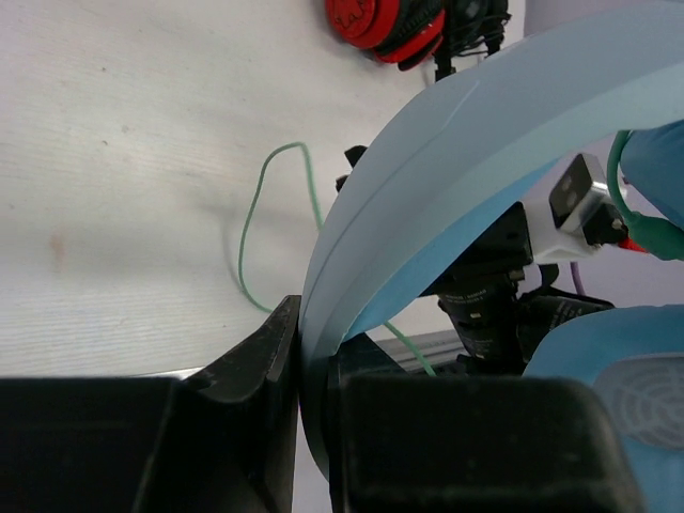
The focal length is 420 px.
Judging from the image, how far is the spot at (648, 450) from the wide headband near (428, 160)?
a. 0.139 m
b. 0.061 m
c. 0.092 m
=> a.
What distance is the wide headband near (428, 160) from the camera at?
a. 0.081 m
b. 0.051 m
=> a.
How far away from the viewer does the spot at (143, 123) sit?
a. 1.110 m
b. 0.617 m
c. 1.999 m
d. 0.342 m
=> d.
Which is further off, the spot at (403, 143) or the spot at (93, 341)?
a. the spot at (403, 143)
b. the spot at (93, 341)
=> b.
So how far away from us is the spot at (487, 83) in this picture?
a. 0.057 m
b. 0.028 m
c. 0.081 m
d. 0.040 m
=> c.
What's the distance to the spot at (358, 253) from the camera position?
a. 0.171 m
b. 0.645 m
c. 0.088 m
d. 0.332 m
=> c.
